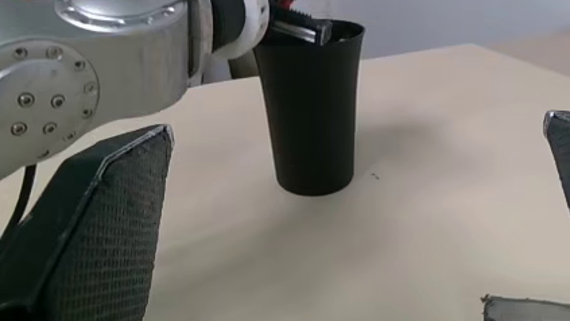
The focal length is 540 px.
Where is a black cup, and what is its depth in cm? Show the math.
Pixel: (301, 120)
Opposite edges: (265, 103), (354, 110)
Size in the image = √((354 - 265)² + (110 - 103)²) = 89 px
Actual size ≈ 6.1 cm
Depth = focal length × actual size / size in the image = 540 × 6.1 / 89 = 37.0 cm
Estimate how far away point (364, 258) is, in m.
0.31
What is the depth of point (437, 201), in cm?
36.0
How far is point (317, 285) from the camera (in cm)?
28.7
